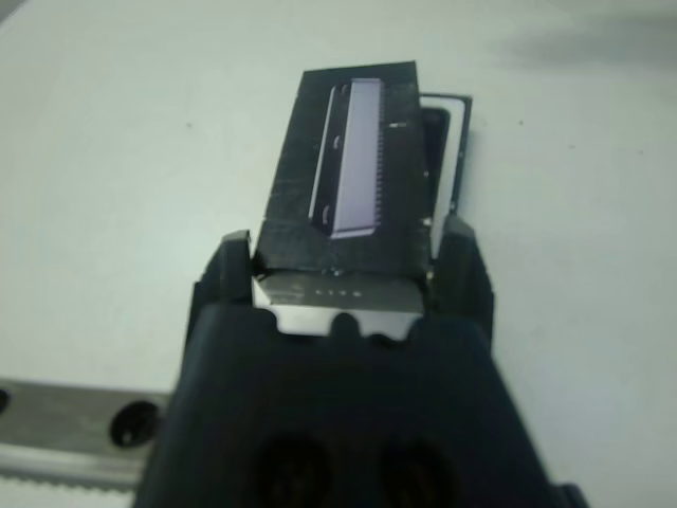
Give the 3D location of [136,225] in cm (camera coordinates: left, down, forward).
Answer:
(12.1, -2.0, 20.6)

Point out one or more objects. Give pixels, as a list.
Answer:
- lid (349,169)

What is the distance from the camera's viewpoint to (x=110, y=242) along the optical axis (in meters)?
0.203

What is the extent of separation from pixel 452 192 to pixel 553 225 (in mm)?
58

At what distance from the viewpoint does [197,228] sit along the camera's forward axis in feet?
0.647

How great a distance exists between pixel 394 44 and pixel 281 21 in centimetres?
11.2

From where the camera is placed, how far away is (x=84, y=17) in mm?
359

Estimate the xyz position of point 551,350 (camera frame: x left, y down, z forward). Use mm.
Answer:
(-103, 42, 137)

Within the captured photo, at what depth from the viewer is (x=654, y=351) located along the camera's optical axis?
0.428ft

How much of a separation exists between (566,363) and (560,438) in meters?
0.031

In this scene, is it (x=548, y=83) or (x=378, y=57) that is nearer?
(x=548, y=83)

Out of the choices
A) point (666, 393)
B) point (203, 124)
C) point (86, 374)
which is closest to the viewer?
point (666, 393)

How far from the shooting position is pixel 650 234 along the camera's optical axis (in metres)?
0.152

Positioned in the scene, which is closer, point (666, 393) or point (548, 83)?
point (666, 393)

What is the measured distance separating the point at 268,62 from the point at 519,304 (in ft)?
0.840

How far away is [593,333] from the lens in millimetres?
138

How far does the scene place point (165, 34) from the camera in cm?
30.8

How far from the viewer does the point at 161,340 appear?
0.553 ft
